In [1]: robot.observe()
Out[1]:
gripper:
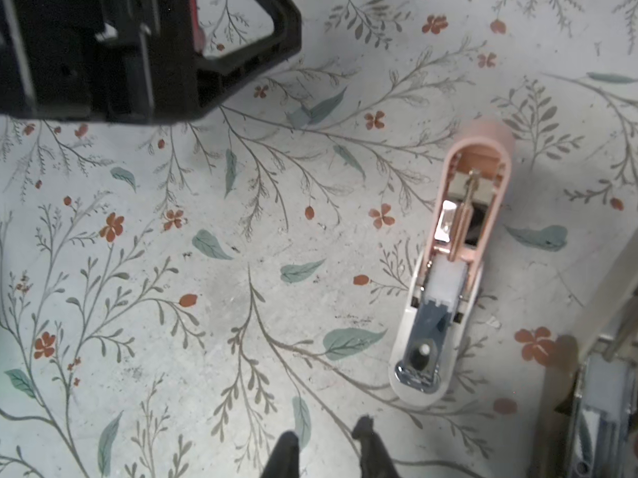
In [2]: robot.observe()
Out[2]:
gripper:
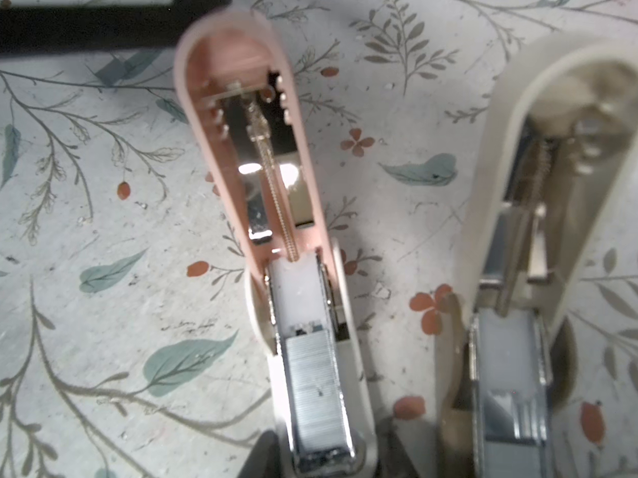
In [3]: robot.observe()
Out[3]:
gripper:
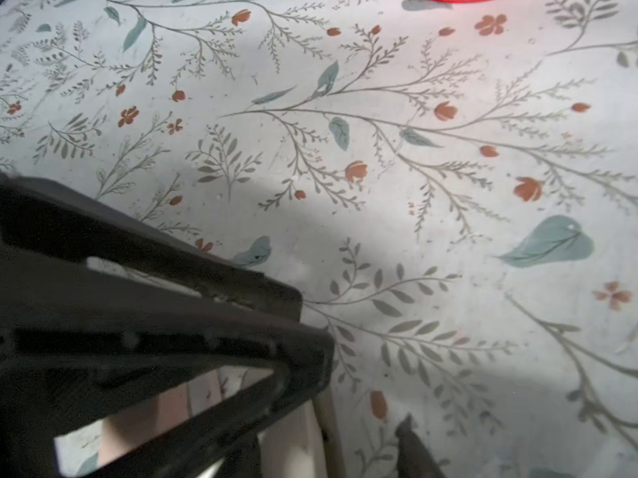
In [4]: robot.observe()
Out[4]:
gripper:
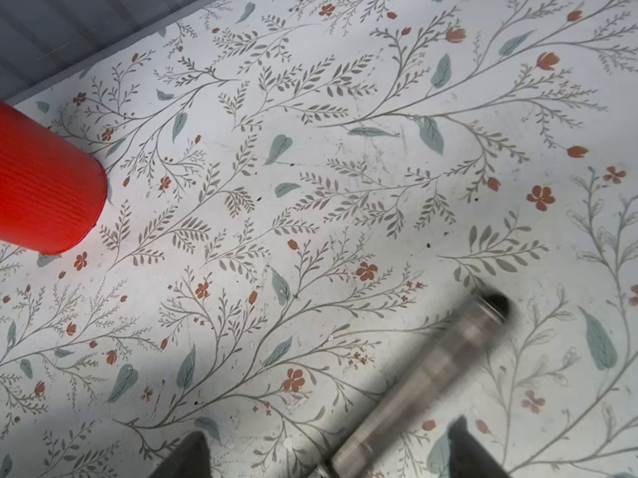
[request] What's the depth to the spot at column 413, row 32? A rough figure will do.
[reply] Maybe 0.31 m.
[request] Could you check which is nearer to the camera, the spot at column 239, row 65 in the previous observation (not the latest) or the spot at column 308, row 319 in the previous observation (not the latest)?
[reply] Looks like the spot at column 308, row 319 in the previous observation (not the latest).
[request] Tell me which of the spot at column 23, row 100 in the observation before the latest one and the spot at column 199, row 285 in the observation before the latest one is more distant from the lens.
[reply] The spot at column 23, row 100 in the observation before the latest one, I'd say.
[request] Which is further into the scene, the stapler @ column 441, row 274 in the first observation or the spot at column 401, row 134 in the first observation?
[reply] The spot at column 401, row 134 in the first observation lies farther out.
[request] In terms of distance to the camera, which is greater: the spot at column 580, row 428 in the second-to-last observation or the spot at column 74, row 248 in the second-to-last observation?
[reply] The farther one is the spot at column 580, row 428 in the second-to-last observation.
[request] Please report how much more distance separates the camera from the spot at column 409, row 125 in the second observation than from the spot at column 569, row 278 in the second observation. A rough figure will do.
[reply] The spot at column 409, row 125 in the second observation is farther by 0.07 m.
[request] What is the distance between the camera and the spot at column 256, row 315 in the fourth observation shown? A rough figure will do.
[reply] About 0.27 m from the camera.
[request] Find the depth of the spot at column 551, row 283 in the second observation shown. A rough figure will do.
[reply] 0.08 m or so.
